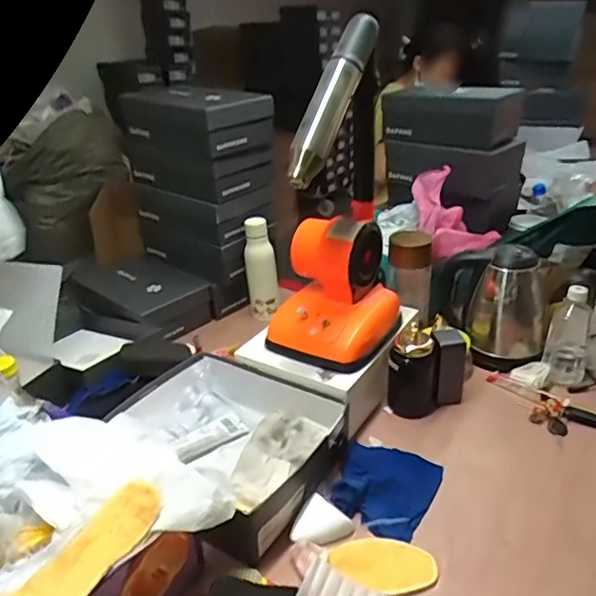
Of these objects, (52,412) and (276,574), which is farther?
(52,412)

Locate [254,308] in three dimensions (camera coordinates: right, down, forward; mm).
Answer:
(-100, 23, 1238)

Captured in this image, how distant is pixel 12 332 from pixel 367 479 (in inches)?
26.81

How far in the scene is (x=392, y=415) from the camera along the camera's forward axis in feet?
3.027

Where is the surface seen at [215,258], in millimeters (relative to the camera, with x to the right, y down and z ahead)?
(-183, -87, 1205)

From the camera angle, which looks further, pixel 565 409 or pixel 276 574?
pixel 565 409

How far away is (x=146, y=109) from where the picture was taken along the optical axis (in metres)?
1.137

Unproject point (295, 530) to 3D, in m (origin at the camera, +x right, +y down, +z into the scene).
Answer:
(-0.003, 0.310, 0.725)

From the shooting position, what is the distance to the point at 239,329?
1.241 m

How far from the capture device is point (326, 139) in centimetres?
74.3

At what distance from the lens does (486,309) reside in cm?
104.7

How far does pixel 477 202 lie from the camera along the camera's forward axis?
129.7cm

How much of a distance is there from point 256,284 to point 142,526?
710mm

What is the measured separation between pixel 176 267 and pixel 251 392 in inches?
17.93

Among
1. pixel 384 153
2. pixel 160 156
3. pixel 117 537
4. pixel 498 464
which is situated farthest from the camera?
pixel 384 153

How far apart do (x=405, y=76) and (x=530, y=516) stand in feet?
5.407

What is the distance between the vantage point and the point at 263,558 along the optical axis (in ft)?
2.320

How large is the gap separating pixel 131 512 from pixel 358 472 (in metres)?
0.343

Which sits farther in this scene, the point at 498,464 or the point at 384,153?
the point at 384,153

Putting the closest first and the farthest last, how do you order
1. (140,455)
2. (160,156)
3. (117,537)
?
(117,537) → (140,455) → (160,156)

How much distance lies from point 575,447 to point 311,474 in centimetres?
42.2

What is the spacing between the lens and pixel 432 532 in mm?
734

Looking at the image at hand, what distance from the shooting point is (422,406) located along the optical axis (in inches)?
38.18
